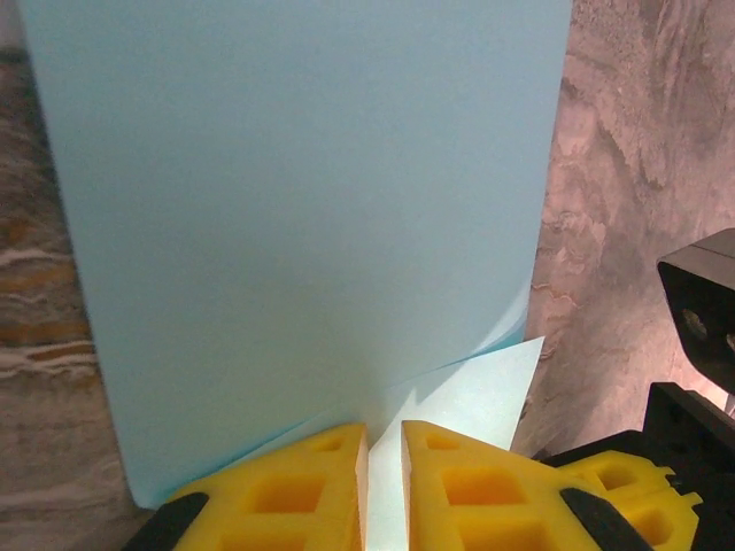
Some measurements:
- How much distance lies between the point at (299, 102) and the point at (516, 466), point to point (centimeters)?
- roughly 6.6 centimeters
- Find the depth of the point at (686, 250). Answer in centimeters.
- roughly 13.0 centimeters
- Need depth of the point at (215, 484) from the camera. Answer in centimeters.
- roughly 6.6 centimeters
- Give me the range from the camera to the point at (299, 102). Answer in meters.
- roughly 0.069 meters
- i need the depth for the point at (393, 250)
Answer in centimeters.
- roughly 9.0 centimeters
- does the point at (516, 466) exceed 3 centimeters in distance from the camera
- yes
